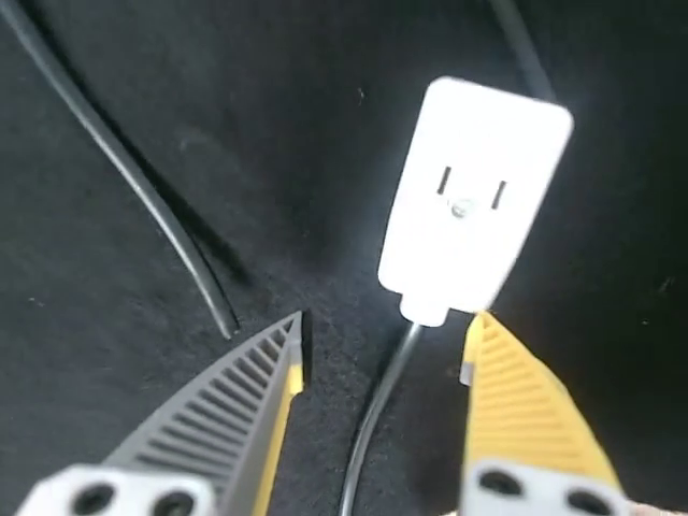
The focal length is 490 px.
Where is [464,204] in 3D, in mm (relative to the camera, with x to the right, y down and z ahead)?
(29, -10, 108)

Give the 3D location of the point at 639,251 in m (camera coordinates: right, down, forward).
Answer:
(0.082, 0.000, 0.131)

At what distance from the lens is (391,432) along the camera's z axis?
0.16 m

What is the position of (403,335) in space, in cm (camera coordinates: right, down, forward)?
(2.1, 2.5, 14.3)

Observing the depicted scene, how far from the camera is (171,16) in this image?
0.11 metres

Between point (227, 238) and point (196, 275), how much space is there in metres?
0.01

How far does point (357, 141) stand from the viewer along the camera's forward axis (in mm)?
122

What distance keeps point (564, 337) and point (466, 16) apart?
0.299ft

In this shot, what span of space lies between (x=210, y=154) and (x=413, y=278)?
60 mm

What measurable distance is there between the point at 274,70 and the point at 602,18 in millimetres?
75

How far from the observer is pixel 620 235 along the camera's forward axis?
0.425ft

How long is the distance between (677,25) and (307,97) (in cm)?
8.6

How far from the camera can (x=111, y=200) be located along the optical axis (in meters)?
0.13

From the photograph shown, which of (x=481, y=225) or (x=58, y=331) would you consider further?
(x=58, y=331)

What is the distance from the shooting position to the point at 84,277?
0.14m

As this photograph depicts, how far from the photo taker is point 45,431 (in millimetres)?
162

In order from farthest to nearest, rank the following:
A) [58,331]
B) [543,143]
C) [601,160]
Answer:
[58,331] → [601,160] → [543,143]

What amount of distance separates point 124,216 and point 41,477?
106 mm

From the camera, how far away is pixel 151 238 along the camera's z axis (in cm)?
13.4

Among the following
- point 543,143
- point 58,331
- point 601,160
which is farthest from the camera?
point 58,331

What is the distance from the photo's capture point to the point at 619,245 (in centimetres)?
13.1

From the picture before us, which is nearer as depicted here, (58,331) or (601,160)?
(601,160)

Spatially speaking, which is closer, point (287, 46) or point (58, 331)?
point (287, 46)
